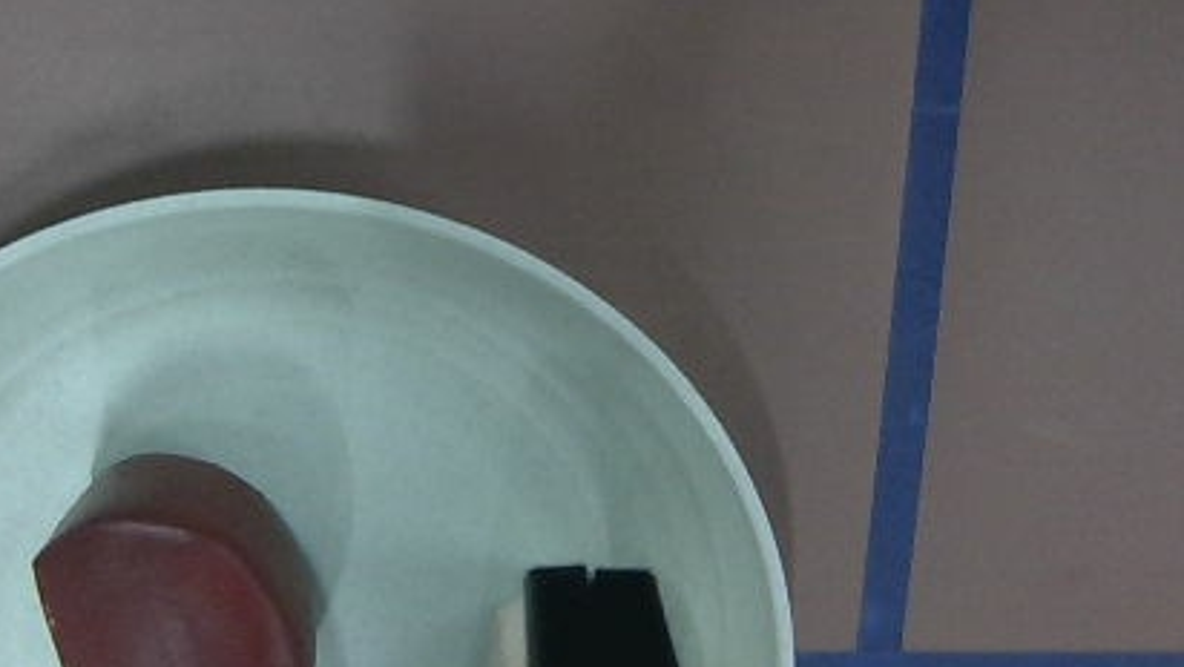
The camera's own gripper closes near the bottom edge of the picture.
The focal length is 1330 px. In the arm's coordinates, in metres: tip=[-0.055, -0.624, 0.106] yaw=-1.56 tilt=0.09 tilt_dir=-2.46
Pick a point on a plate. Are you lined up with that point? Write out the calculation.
Plate: at (418, 314)
Where the gripper would land: (517, 376)
Gap right in the picture ~ -0.020 m
Gap up in the picture ~ 0.013 m
Picture right, in the arm's axes = (cos(yaw), sin(yaw)) = (cos(-1.56), sin(-1.56)) = (0.011, -1.000)
Picture up, in the arm's axes = (-sin(yaw), cos(yaw)) = (1.000, 0.011)
Move = gap right * picture right + gap up * picture up = -0.020 * (0.011, -1.000) + 0.013 * (1.000, 0.011) = (0.013, 0.020) m
Target = tip + move = (-0.055, -0.624) + (0.013, 0.020) = (-0.042, -0.604) m
Length of the move = sqrt(0.013**2 + 0.020**2) = 0.024 m
Lined up (within 0.02 m)? 0.024 >= 0.02, so no
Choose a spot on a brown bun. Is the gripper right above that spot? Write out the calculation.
Brown bun: at (176, 631)
Where the gripper would land: (517, 376)
Gap right in the picture ~ -0.062 m
Gap up in the picture ~ -0.032 m
Picture right, in the arm's axes = (cos(yaw), sin(yaw)) = (cos(-1.56), sin(-1.56)) = (0.011, -1.000)
Picture up, in the arm's axes = (-sin(yaw), cos(yaw)) = (1.000, 0.011)
Move = gap right * picture right + gap up * picture up = -0.062 * (0.011, -1.000) + (-0.032) * (1.000, 0.011) = (-0.033, 0.062) m
Target = tip + move = (-0.055, -0.624) + (-0.033, 0.062) = (-0.088, -0.562) m
Length of the move = sqrt((-0.033)**2 + 0.062**2) = 0.070 m
Lined up (within 0.02 m)? 0.070 >= 0.02, so no
